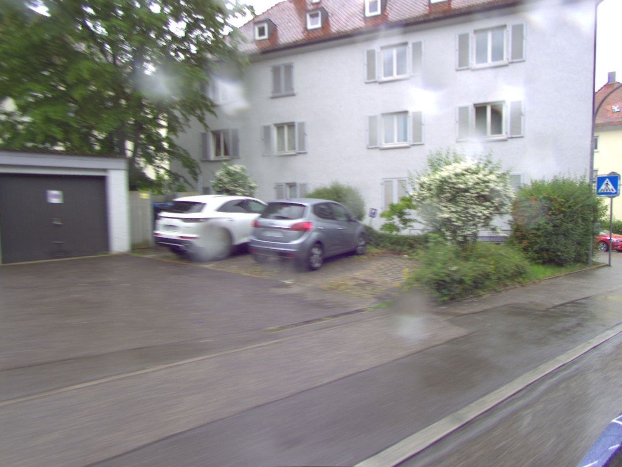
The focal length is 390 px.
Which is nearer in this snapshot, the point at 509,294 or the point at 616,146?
the point at 509,294

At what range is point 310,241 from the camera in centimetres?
870

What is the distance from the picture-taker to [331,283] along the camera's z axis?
25.0 ft

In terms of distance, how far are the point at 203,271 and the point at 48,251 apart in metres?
4.69

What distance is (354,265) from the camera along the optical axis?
30.8ft

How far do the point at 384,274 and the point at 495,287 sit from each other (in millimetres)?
2296

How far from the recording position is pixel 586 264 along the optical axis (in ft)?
40.0

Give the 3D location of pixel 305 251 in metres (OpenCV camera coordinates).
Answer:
(-0.11, 0.40, 8.67)

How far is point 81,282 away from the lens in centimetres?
722

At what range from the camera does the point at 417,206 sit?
1221 cm

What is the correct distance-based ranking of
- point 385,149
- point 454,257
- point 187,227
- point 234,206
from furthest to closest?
point 385,149
point 234,206
point 187,227
point 454,257

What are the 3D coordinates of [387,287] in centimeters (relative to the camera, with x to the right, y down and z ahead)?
(149, 99, 747)

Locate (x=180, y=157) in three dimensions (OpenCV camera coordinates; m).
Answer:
(-6.10, -3.44, 18.06)

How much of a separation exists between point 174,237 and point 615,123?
36.7 metres

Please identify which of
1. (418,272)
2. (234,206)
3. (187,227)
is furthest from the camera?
(234,206)

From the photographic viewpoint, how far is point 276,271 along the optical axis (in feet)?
28.3

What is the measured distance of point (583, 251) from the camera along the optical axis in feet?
40.1

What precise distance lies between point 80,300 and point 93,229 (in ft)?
18.2

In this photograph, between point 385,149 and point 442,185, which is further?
point 385,149

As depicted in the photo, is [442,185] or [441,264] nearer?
[441,264]

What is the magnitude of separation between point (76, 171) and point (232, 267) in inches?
201

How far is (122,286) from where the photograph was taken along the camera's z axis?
6887 mm

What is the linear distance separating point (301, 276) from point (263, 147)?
38.9 ft
